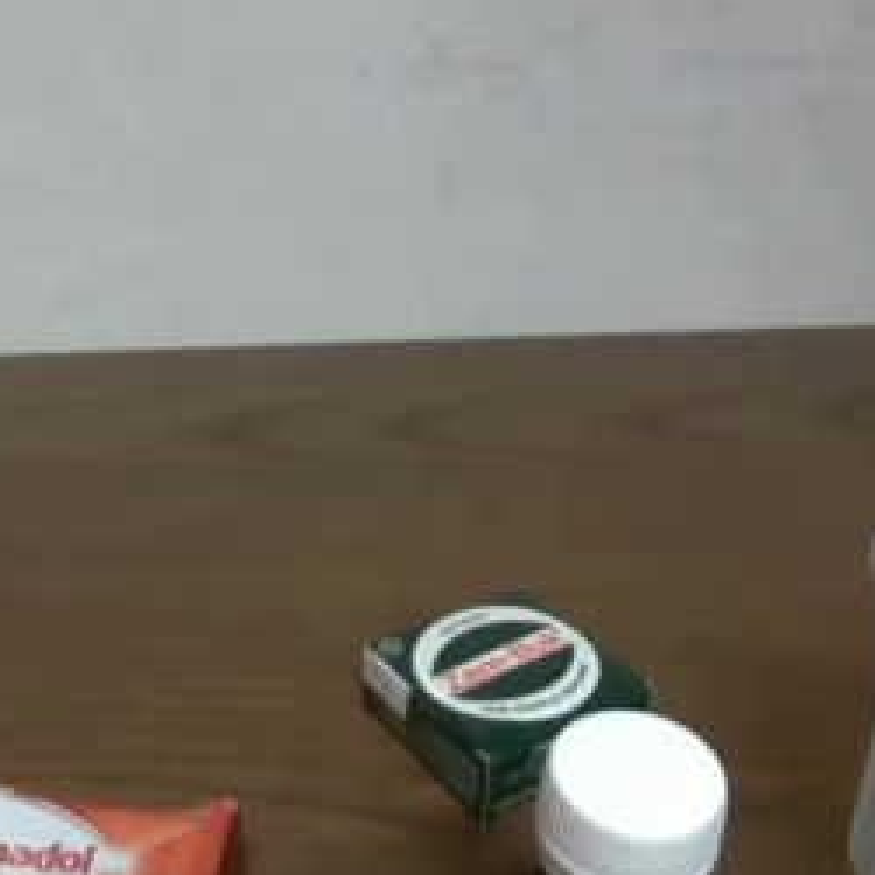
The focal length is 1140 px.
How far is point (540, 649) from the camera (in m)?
0.35
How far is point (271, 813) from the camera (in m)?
0.34
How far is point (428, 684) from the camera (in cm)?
34.2
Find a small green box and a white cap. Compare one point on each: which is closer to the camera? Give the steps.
Small green box: at (484, 680), depth ≈ 34.1 cm
White cap: at (631, 806), depth ≈ 18.1 cm
Depths: 18.1 < 34.1
Closer to the camera: white cap
